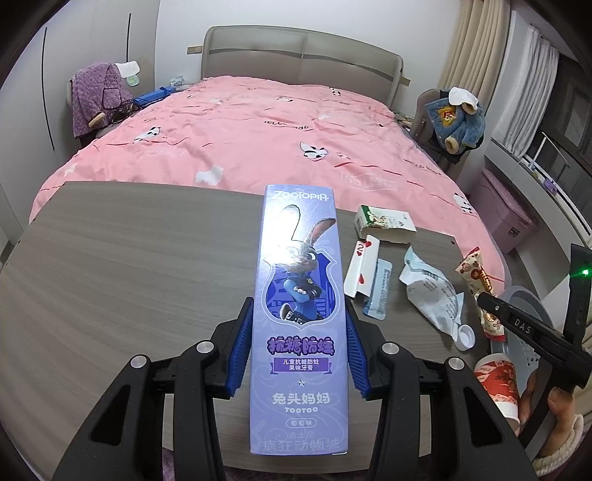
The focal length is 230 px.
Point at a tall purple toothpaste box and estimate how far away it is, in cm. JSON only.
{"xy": [299, 349], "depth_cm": 9.1}
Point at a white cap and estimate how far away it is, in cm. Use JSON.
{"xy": [465, 341], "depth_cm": 19.5}
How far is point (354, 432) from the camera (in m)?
0.14
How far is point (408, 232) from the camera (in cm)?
27.9
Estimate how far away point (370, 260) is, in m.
0.24
